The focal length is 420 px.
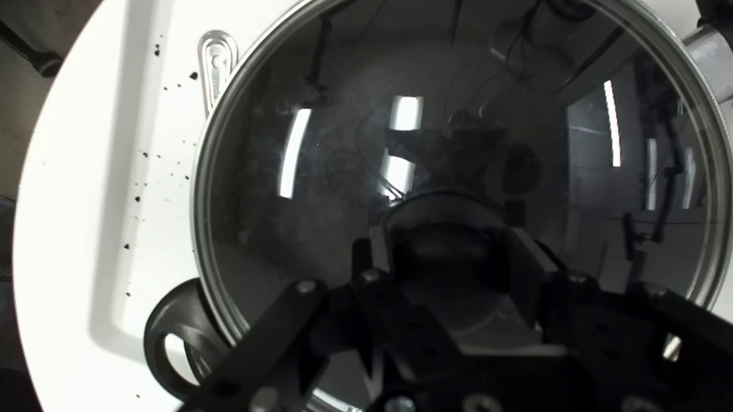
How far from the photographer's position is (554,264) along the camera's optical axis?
136 mm

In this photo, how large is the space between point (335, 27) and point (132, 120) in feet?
0.757

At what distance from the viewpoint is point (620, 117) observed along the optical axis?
0.201 metres

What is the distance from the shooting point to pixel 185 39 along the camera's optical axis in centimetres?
33.1

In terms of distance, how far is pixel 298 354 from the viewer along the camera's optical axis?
9.8cm

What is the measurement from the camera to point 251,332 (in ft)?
0.330

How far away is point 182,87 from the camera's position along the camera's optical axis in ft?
1.108

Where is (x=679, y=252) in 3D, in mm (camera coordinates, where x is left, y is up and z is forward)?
(-150, -22, 202)

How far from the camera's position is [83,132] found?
368 millimetres

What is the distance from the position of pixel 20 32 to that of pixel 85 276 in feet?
4.121

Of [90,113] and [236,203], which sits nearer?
[236,203]

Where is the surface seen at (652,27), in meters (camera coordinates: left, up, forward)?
(-0.127, 0.080, 0.187)

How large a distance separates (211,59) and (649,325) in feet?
1.076

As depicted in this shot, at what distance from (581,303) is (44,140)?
44.6 centimetres

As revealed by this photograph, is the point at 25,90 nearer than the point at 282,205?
No

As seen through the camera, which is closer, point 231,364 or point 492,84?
point 231,364

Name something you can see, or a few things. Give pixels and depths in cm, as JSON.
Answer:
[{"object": "knob", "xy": [446, 225], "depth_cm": 16.2}, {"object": "spoon", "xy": [217, 63], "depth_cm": 32.9}]

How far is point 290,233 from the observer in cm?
22.1
